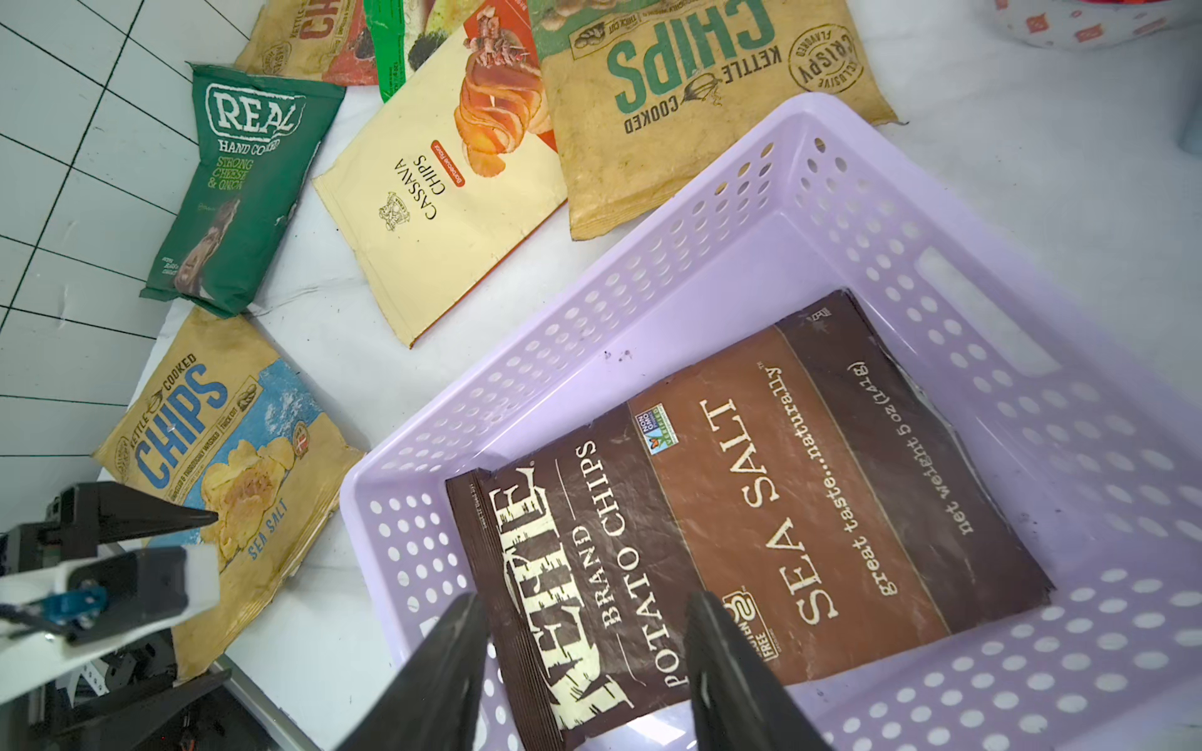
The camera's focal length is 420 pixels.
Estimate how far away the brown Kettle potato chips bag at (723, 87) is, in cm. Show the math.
Real size ~ 21.0 cm
Opposite edges: (554, 120), (867, 60)
Size in the image = sqrt((867 - 554)**2 + (120 - 60)**2) = 319 px
Distance from the camera = focal length * real size / size in the image = 420 * 21.0 / 319 = 27.6 cm
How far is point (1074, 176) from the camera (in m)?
0.236
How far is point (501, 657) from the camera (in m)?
0.237
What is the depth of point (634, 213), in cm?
29.4
